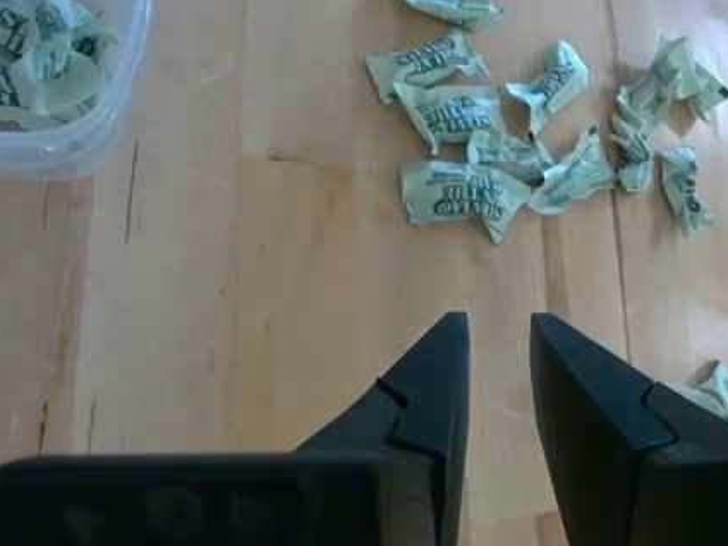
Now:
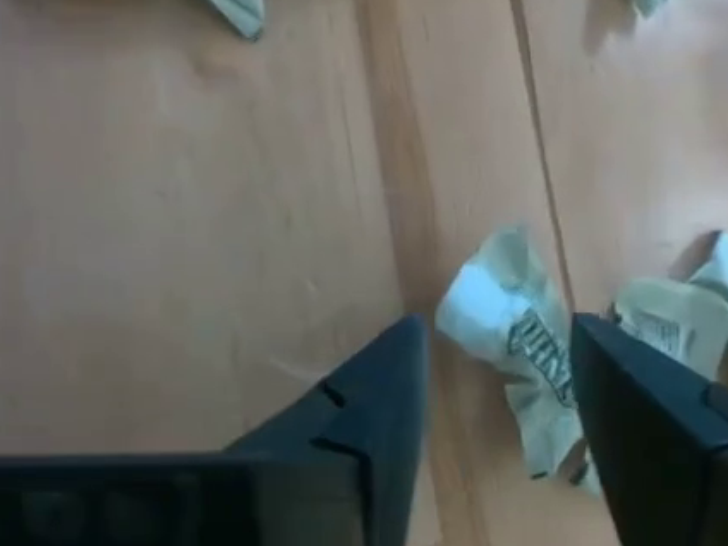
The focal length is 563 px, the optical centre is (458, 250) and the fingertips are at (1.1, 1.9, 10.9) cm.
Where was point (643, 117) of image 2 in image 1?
[679, 291]
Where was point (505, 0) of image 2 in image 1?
[611, 222]
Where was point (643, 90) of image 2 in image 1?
[680, 276]
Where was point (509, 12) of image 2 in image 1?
[612, 228]
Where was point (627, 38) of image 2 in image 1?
[673, 248]
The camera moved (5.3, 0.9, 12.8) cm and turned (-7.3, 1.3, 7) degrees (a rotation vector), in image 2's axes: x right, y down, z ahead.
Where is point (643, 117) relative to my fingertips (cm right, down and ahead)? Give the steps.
Same point in image 1: (679, 291)
Lens distortion: small
Without the rotation = (679, 291) rotated by (7.3, -1.3, -7) degrees = (664, 193)
Disparity in y = 193 - 117 = 76 px
Pixels from centre = 193 - 250 = -57 px
Depth = (focal length * move down - pixels from centre * move ahead) / disparity = (563 * 0.9 - (-57) * 12.8) / 76 = (506.7 - (-729.6)) / 76 = 1236.3 / 76 = 16.3 cm
Right of the camera = (x - centre x) * depth / focal length = (643 - 458) * 16.3 / 563 = 5.4 cm
Down from the camera = (y - centre y) * depth / focal length = (117 - 250) * 16.3 / 563 = -3.9 cm
From the fingertips = (right, down, depth) - fingertips = (5.4, -3.9, 16.3) - (1.1, 1.9, 10.9) = (4.3, -5.8, 5.4) cm
Between the fingers? no
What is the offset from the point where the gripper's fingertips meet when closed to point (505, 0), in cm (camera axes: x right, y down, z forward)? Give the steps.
Same point in image 1: (611, 222)
Lens distortion: small
Without the rotation = (611, 222) rotated by (7.3, -1.3, -7) degrees = (591, 132)
Disparity in y = 132 - 0 = 132 px
Pixels from centre = 132 - 250 = -118 px
Depth = (focal length * move down - pixels from centre * move ahead) / disparity = (563 * 0.9 - (-118) * 12.8) / 132 = (506.7 - (-1510.4)) / 132 = 2017.1 / 132 = 15.3 cm
Right of the camera = (x - centre x) * depth / focal length = (505 - 458) * 15.3 / 563 = 1.3 cm
Down from the camera = (y - centre y) * depth / focal length = (0 - 250) * 15.3 / 563 = -6.8 cm
From the fingertips = (right, down, depth) - fingertips = (1.3, -6.8, 15.3) - (1.1, 1.9, 10.9) = (0.2, -8.7, 4.4) cm
Between the fingers? no
